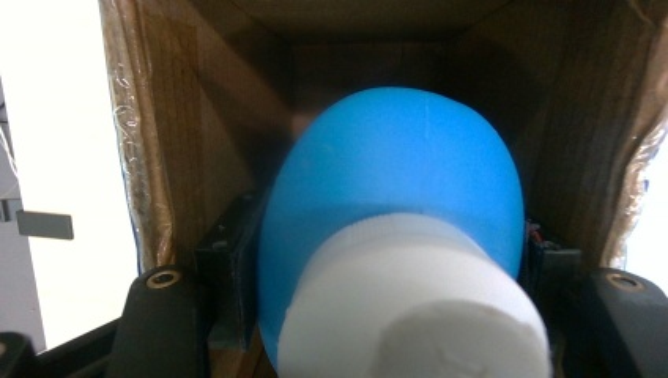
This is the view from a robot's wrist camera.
Prompt: Depth-wise, the blue bottle near x=391, y=196 or the white ribbed cap near x=413, y=314: which comes first?
A) the blue bottle
B) the white ribbed cap
Response: B)

Prompt: Depth-wise, the spot at x=549, y=79 or the spot at x=385, y=208: which comes first?
A) the spot at x=549, y=79
B) the spot at x=385, y=208
Response: B)

Prompt: In this picture, how far from the camera is the spot at x=571, y=87?
A) 0.25 m
B) 0.44 m
C) 0.14 m
D) 0.08 m
Response: D)

Prompt: So how far away from us is the spot at x=172, y=112 in this picture?
A) 0.11 m
B) 0.08 m
C) 0.17 m
D) 0.26 m
Response: B)

Prompt: Compute the depth of the spot at x=191, y=163 in camera coordinates.
A) 0.07 m
B) 0.14 m
Response: A)

Prompt: Guess how far the spot at x=454, y=216 is from the lens.
A) 0.04 m
B) 0.07 m
Response: B)

Prompt: Estimate the camera's range to the spot at x=526, y=22.
A) 0.09 m
B) 0.05 m
Response: A)

